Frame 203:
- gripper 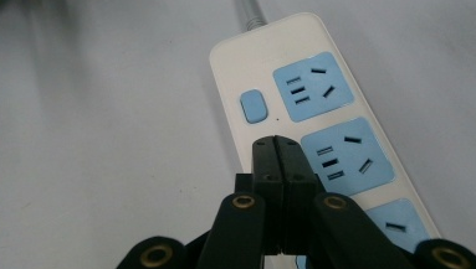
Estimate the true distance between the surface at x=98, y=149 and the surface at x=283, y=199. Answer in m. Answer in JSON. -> {"value_m": 0.159}
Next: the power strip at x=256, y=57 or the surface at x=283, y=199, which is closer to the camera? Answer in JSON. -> {"value": "surface at x=283, y=199"}
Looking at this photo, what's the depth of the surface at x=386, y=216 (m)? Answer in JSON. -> {"value_m": 0.113}
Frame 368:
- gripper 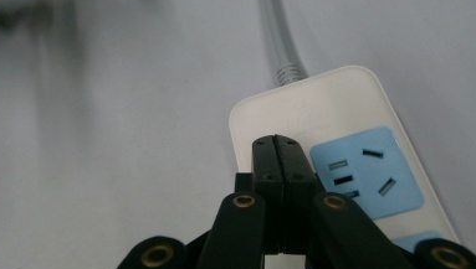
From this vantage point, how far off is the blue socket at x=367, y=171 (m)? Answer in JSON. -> {"value_m": 0.103}
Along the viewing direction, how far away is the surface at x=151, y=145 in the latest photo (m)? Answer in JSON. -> {"value_m": 0.168}
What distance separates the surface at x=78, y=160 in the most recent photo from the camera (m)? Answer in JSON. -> {"value_m": 0.178}
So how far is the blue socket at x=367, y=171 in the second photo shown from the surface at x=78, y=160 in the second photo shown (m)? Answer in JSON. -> {"value_m": 0.172}
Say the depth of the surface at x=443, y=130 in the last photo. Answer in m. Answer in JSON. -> {"value_m": 0.128}
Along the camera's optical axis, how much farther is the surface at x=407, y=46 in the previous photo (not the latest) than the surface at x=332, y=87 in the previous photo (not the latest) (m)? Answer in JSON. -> {"value_m": 0.032}
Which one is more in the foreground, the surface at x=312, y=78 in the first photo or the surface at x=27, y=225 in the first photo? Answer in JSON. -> {"value": "surface at x=312, y=78 in the first photo"}
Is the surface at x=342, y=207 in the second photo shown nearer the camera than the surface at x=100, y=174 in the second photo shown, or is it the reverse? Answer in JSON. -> {"value": "surface at x=342, y=207 in the second photo shown"}
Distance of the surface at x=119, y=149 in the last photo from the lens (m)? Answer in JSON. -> {"value_m": 0.173}
